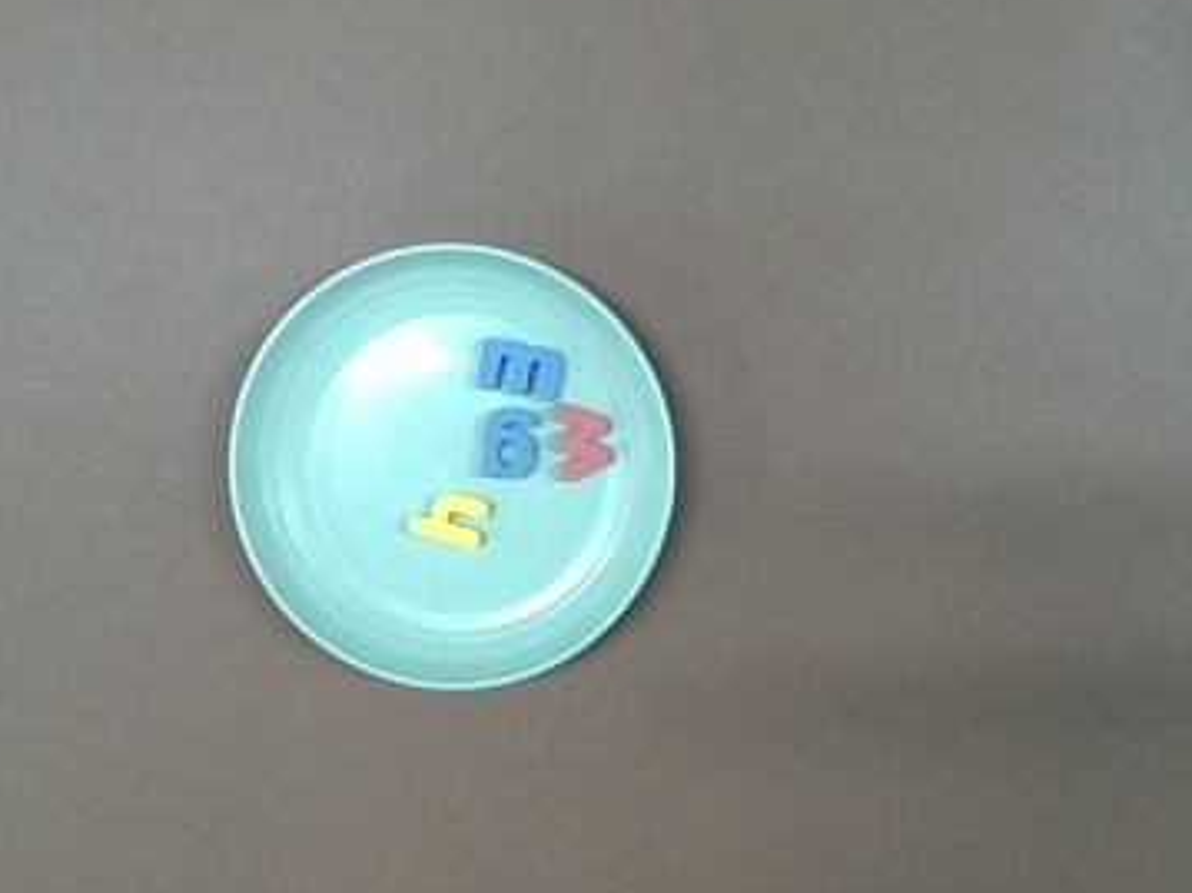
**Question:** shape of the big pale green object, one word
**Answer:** Round

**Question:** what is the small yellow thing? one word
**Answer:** Letter

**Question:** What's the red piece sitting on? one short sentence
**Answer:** It's sitting on a plate.

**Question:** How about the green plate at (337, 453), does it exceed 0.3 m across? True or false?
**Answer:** false

